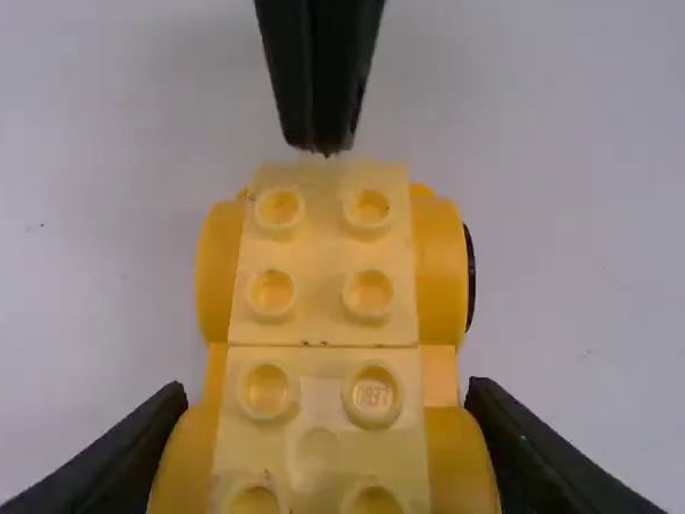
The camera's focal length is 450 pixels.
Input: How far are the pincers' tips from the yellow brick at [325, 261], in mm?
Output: 36 millimetres
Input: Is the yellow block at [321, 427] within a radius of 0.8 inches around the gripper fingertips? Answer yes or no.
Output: no
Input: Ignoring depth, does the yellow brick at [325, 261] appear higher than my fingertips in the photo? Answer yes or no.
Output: yes
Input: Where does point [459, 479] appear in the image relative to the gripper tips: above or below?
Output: below
